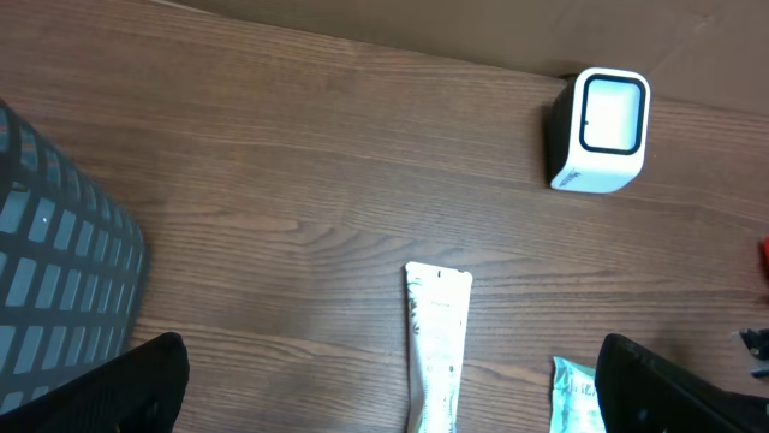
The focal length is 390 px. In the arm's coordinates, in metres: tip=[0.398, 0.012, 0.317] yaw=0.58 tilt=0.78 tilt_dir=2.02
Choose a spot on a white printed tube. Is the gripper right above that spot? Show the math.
White printed tube: at (436, 284)
Where the gripper would land: (345, 346)
Offset right in the picture ≈ 0.094 m
Offset up in the picture ≈ 0.064 m
Picture right, in the arm's axes = (cos(yaw), sin(yaw)) = (cos(0.58), sin(0.58)) = (0.836, 0.548)
Picture up, in the arm's axes = (-sin(yaw), cos(yaw)) = (-0.548, 0.836)
Move = offset right × picture right + offset up × picture up = 0.094 × (0.836, 0.548) + 0.064 × (-0.548, 0.836) = (0.044, 0.105) m
New position = tip + move = (0.398, 0.012) + (0.044, 0.105) = (0.442, 0.117) m
Distance to move = √(0.044² + 0.105²) = 0.114 m
Lined up (within 0.02 m)? 0.114 ≥ 0.02, so no
